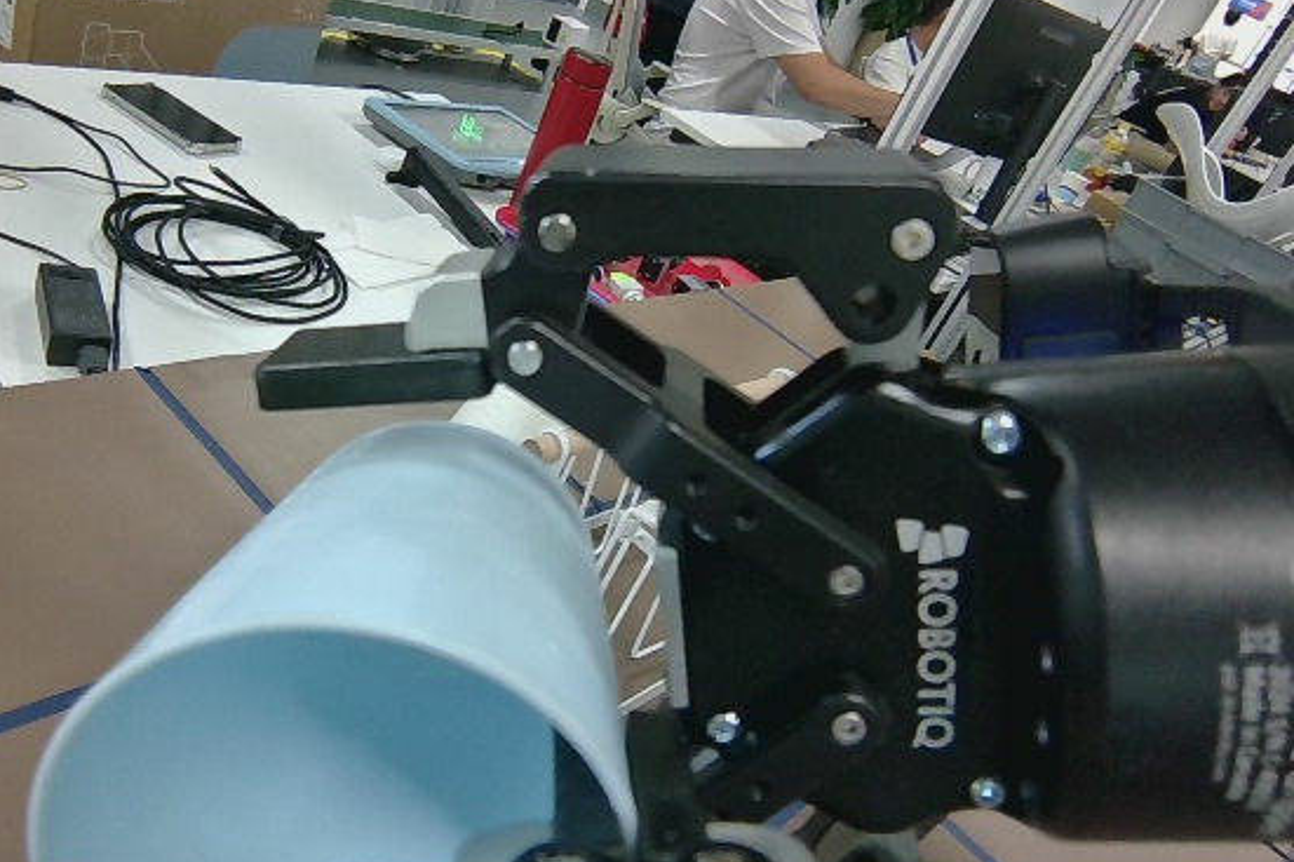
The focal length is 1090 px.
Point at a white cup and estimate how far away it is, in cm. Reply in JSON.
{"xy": [346, 705], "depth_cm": 18.7}
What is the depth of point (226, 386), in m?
0.754
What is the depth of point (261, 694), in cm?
18.0
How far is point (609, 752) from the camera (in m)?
0.133
